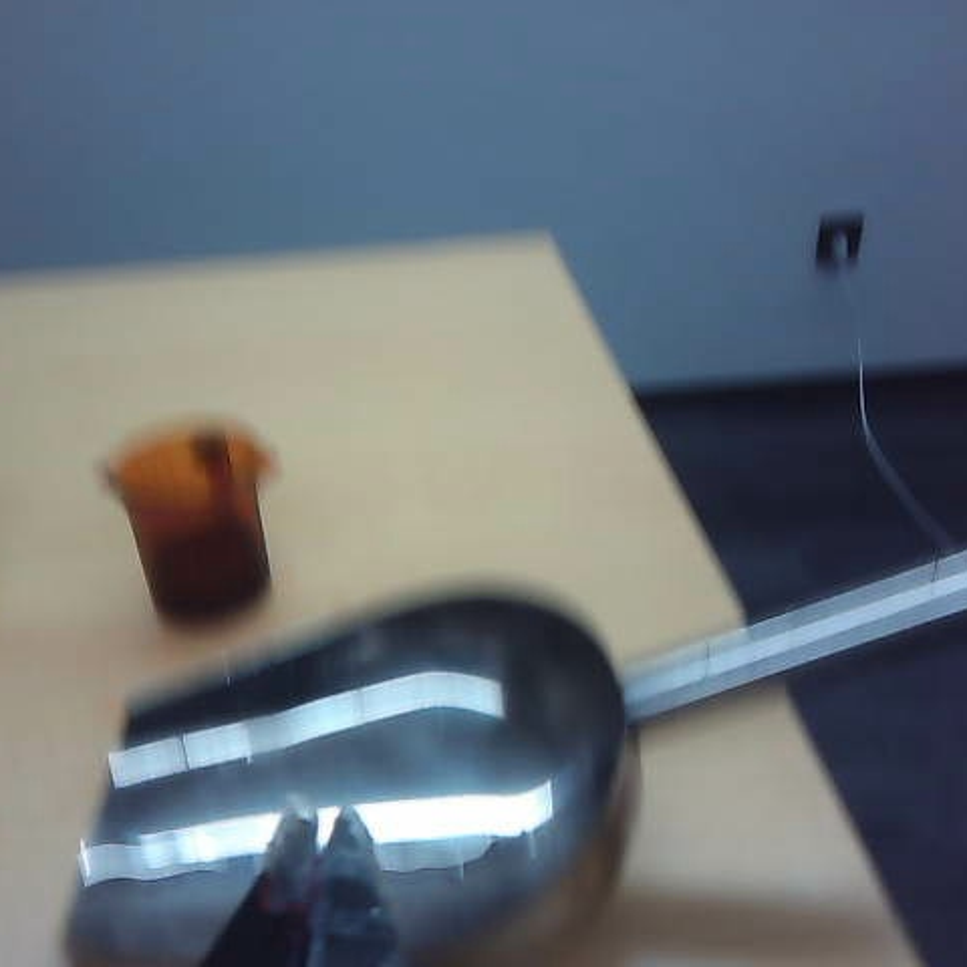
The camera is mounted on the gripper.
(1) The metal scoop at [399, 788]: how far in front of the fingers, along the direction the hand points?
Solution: 12 cm
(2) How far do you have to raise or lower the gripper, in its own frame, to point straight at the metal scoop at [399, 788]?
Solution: 14 cm down
